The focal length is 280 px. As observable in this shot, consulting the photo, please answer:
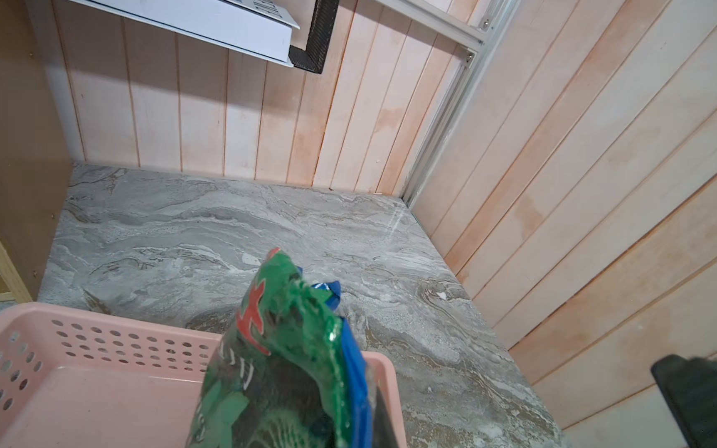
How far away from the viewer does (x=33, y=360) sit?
0.763 ft

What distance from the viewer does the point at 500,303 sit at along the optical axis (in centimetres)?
57.3

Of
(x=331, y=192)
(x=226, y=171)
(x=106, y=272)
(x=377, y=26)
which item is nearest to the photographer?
(x=106, y=272)

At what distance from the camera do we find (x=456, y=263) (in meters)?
0.673

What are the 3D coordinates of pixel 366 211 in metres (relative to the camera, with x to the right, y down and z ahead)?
(0.019, -0.026, 0.664)

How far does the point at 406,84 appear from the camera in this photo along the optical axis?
626mm

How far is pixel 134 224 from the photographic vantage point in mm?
417

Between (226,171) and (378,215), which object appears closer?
(226,171)

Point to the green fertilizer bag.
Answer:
(270, 371)

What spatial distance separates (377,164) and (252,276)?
429 millimetres

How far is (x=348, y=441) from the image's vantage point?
0.195 feet

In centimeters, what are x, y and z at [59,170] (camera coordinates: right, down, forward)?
(-42.3, -7.1, 40.1)

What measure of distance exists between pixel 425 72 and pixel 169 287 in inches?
24.16

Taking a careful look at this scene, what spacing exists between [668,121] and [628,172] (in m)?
0.070

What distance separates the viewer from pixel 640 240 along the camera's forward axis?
15.58 inches

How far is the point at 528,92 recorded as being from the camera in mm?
545

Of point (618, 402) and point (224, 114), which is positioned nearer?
point (618, 402)

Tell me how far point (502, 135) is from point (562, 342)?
38.4cm
